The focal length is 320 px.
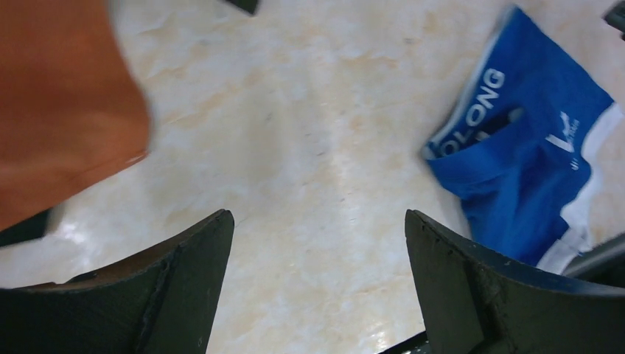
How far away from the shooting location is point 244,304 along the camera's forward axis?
9.84 inches

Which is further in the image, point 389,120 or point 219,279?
point 389,120

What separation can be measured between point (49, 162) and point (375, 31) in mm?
243

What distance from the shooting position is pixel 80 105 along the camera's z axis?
18.6 cm

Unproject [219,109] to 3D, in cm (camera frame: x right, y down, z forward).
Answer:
(-7.1, -4.9, 23.0)

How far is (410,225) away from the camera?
0.460ft

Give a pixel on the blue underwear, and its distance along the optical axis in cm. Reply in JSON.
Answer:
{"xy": [531, 162], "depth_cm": 30.5}

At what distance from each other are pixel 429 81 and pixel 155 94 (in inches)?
8.69

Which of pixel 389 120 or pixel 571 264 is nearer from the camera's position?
pixel 389 120

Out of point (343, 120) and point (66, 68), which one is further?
point (343, 120)

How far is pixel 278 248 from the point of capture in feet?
0.834

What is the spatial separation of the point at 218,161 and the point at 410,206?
0.170 meters

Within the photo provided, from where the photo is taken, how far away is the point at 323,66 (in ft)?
0.822

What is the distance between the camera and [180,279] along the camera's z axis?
0.094 m

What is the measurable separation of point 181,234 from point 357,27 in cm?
21.7

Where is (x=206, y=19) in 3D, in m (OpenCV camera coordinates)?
(-0.078, -0.111, 0.222)

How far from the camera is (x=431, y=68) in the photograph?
28.0 centimetres

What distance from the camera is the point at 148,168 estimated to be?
22.0 centimetres

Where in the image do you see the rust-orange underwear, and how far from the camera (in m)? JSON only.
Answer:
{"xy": [59, 102], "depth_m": 0.180}
